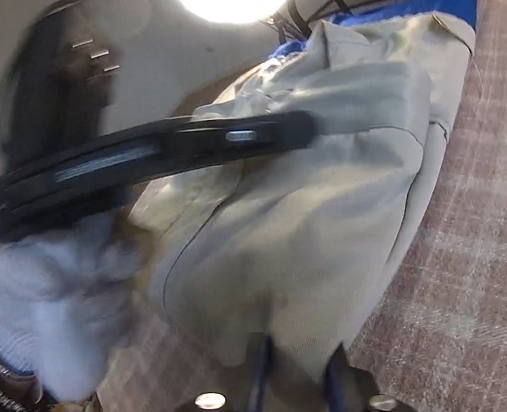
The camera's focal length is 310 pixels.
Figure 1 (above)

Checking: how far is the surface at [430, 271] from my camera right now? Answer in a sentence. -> Seen from the camera, the surface at [430, 271] lies at a depth of 5.0 inches.
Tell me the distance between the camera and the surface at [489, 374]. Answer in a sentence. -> The depth of the surface at [489, 374] is 3.2 inches.
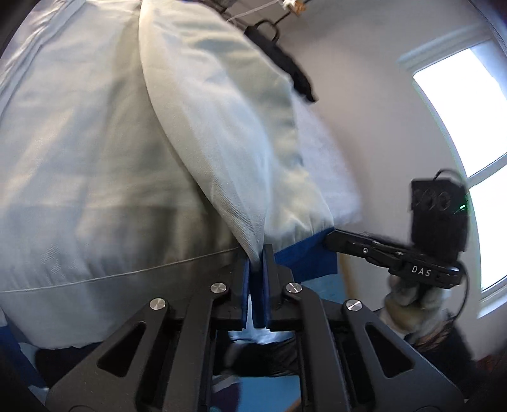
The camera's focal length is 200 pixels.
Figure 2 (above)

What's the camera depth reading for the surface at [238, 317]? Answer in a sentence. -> Measured from the camera, the surface at [238, 317] is 2.5 inches away.
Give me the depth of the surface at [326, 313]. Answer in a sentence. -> From where the picture was taken, the surface at [326, 313] is about 2.5 inches away.
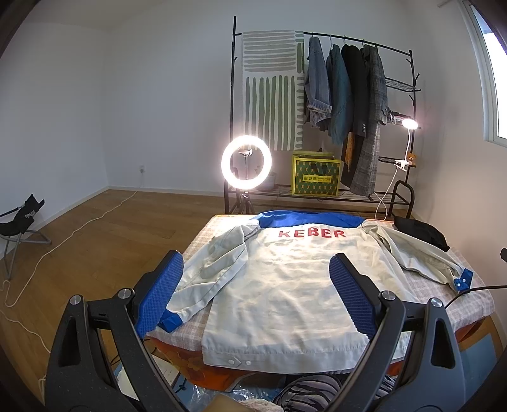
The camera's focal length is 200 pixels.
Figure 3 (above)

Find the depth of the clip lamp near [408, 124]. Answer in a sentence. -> In this image, the depth of the clip lamp near [408, 124] is roughly 34.3 inches.
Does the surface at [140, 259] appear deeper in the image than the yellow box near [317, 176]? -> No.
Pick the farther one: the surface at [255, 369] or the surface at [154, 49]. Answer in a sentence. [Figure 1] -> Ranking the surface at [255, 369] and the surface at [154, 49] by depth, the farther comes out as the surface at [154, 49].
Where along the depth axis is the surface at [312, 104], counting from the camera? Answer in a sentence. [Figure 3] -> From where the picture was taken, the surface at [312, 104] is about 38.1 inches away.
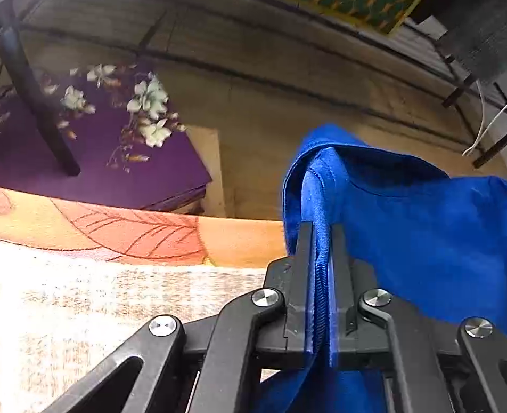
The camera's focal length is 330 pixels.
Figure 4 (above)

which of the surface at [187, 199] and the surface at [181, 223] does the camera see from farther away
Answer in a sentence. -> Between the surface at [187, 199] and the surface at [181, 223], the greater distance from the camera belongs to the surface at [187, 199].
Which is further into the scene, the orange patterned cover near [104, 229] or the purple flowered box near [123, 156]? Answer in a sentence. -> Ranking the orange patterned cover near [104, 229] and the purple flowered box near [123, 156] by depth, the farther comes out as the purple flowered box.
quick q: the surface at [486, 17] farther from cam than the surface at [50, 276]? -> Yes.
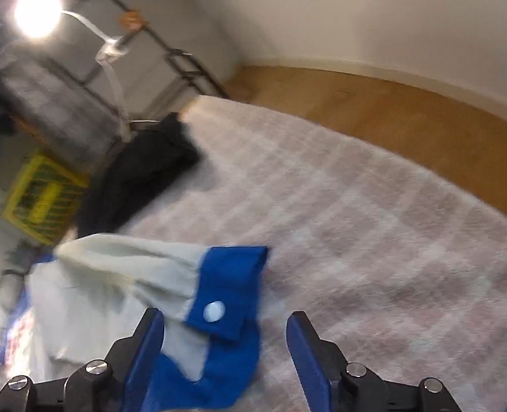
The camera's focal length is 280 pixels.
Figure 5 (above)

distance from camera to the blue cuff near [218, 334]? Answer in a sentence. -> In camera coordinates, the blue cuff near [218, 334] has a depth of 6.7 inches.
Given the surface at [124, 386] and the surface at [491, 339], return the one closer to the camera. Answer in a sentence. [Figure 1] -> Between the surface at [124, 386] and the surface at [491, 339], the one closer to the camera is the surface at [491, 339].
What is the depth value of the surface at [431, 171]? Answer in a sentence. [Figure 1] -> As far as I can tell, the surface at [431, 171] is 5.9 inches from the camera.
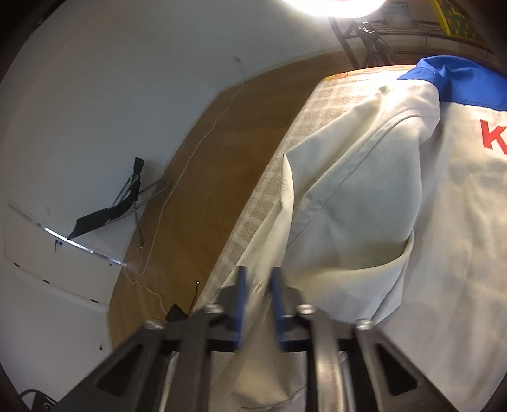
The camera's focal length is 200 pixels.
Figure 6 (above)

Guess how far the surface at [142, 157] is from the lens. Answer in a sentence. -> The estimated depth of the surface at [142, 157] from the camera is 74.1 inches.
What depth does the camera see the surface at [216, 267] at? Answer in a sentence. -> The surface at [216, 267] lies at roughly 12.3 inches from the camera.
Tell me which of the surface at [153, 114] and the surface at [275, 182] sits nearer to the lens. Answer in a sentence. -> Between the surface at [153, 114] and the surface at [275, 182], the one that comes first in depth is the surface at [275, 182].
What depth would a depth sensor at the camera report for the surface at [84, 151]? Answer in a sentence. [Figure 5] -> Measured from the camera, the surface at [84, 151] is 31.8 inches away.
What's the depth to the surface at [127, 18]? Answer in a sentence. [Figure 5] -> The estimated depth of the surface at [127, 18] from the camera is 31.6 inches.
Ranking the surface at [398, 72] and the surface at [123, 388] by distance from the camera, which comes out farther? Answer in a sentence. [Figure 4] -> Comparing the surface at [123, 388] and the surface at [398, 72], the more distant object is the surface at [398, 72].
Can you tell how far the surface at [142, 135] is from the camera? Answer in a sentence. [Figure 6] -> From the lens, the surface at [142, 135] is about 71.1 inches away.
